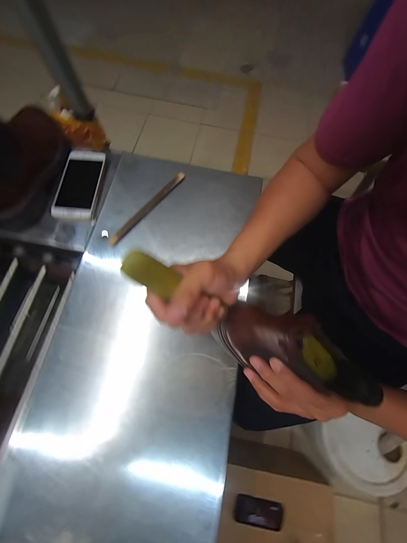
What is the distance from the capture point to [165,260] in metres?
0.38

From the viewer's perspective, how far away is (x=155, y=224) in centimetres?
38.3

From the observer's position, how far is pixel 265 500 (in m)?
0.70

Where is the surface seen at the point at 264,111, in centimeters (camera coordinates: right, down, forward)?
(47.9, -125.6, 158.7)

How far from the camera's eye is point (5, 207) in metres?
0.35

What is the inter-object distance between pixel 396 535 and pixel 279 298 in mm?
1286

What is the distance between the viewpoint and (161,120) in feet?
4.84

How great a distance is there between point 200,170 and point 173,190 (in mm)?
73

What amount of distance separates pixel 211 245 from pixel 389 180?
26.0 centimetres

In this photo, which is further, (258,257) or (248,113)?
(248,113)

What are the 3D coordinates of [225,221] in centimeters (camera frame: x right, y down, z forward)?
(4.4, -9.6, 39.4)

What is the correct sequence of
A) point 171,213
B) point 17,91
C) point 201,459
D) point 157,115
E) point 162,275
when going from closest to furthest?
1. point 162,275
2. point 171,213
3. point 17,91
4. point 201,459
5. point 157,115

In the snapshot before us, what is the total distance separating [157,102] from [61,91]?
4.785 feet

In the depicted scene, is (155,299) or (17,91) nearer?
(155,299)

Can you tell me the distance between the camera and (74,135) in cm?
43.2

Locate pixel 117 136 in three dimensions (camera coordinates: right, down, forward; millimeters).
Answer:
(-697, -1090, 1644)

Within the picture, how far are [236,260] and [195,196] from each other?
20.8 cm

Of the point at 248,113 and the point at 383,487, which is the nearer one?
the point at 383,487

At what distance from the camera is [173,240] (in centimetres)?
38.6

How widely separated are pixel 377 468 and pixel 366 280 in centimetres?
74.3

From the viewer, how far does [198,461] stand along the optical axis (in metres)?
0.97

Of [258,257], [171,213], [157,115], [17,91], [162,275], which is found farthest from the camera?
[157,115]

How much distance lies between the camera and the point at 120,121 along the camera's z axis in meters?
1.57
